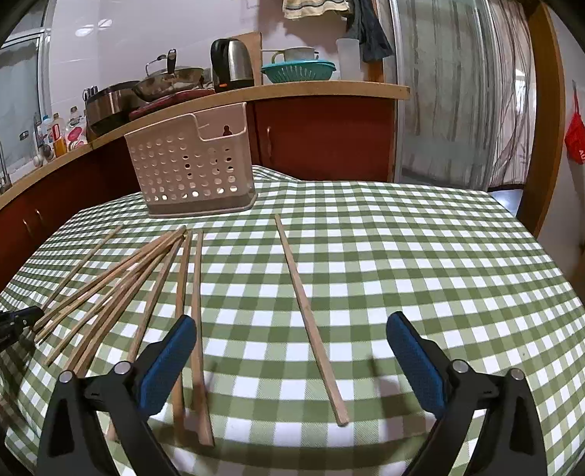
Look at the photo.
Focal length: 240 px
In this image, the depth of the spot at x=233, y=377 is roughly 12.8 centimeters.
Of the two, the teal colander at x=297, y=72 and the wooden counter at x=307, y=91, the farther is the teal colander.
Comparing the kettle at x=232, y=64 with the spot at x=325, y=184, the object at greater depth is the kettle at x=232, y=64.
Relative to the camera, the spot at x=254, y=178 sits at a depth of 49.1 centimeters.
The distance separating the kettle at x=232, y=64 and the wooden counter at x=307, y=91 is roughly 34.8 centimeters.
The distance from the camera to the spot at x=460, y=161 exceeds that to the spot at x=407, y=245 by 100.3 centimeters.
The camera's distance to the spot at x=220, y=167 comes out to 28.9 centimeters.
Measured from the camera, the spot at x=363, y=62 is 83.3 centimeters away.
